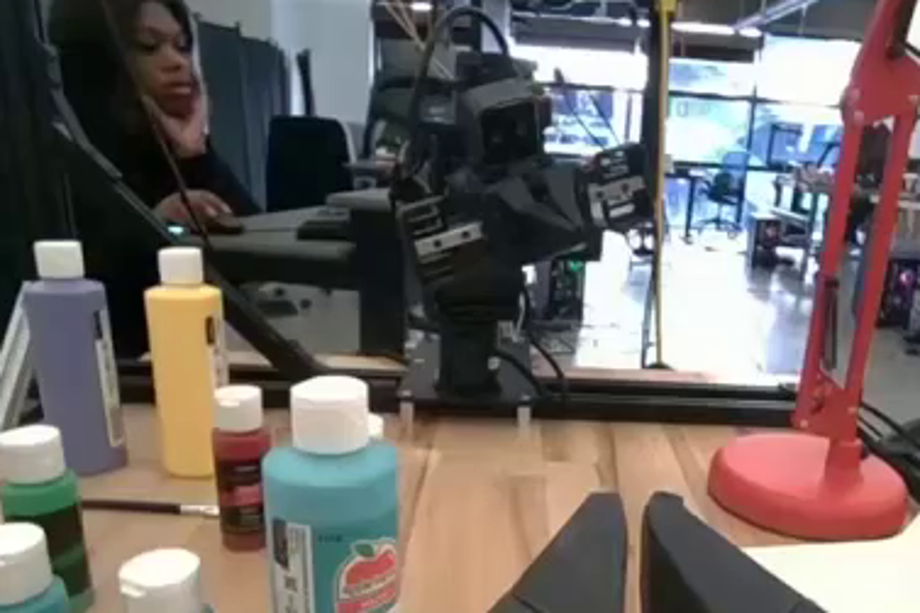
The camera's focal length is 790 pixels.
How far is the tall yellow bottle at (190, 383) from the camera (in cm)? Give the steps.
Physical size ~ 16.7 cm
Endpoints: (178, 247), (199, 478)
Apparent size = sqrt((199 - 178)**2 + (478 - 247)**2) = 232 px
Distance from the camera = focal length * physical size / apparent size = 790 * 16.7 / 232 = 56.9 cm
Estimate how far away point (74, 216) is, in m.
0.675
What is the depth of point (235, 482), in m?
0.476
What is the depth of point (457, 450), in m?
0.665
